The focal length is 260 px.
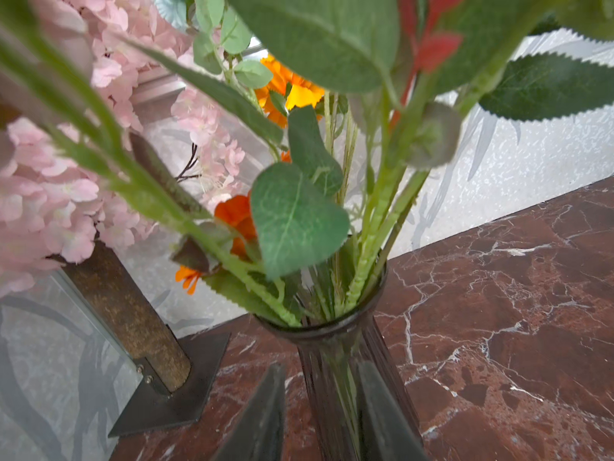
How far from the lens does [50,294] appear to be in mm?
421

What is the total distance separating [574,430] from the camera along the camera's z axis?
22.6 cm

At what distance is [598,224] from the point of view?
41.9 centimetres

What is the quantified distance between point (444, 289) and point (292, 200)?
418mm

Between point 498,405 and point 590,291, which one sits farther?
point 590,291

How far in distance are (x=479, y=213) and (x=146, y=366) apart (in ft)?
2.135

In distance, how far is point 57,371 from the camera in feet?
1.299

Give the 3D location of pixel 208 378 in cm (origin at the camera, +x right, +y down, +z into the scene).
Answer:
(-15.1, 21.4, 40.9)

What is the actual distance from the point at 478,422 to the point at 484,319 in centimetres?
13.4

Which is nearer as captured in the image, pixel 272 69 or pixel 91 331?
pixel 272 69

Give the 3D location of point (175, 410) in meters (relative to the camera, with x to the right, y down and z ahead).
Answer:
(-0.186, 0.241, 0.380)

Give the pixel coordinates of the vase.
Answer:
(333, 359)

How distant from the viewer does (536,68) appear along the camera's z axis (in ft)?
0.340

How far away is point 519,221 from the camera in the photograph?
488 mm

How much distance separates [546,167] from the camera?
20.40 inches

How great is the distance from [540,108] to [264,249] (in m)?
0.125

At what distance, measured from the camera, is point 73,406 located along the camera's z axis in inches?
15.75

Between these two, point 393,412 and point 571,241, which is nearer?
point 393,412
